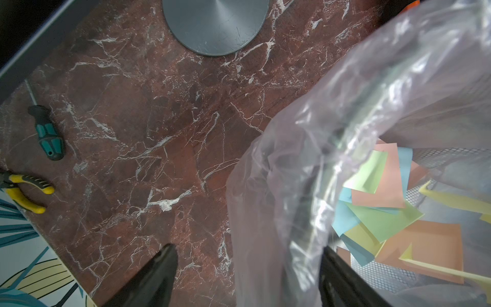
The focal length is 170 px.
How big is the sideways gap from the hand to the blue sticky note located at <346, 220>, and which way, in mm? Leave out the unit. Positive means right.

+137

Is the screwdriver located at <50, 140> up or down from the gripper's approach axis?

down

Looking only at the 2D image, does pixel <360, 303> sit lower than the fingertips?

yes

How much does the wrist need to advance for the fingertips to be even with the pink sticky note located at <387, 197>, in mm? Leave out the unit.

95

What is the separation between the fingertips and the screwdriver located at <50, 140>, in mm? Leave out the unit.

419

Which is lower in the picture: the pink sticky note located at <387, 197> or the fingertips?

the fingertips

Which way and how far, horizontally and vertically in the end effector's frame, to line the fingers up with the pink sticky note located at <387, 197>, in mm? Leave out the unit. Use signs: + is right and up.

+167, -47

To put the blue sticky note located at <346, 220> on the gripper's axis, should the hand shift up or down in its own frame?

down

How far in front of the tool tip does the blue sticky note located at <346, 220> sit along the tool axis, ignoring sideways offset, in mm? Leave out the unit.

106

